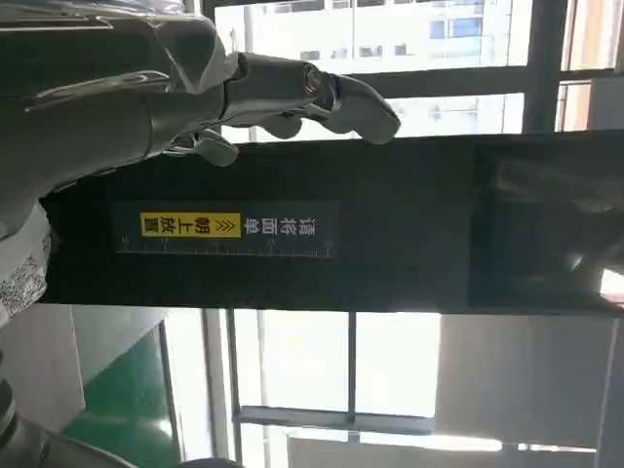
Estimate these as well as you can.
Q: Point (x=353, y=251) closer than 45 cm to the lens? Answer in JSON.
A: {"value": true}
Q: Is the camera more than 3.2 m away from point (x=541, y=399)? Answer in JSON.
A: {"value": false}
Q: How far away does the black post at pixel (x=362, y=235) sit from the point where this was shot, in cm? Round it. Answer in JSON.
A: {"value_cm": 36}
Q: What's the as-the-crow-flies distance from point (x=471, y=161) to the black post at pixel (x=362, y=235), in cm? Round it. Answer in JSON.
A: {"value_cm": 10}
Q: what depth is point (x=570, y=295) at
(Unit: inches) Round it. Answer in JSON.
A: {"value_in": 14}
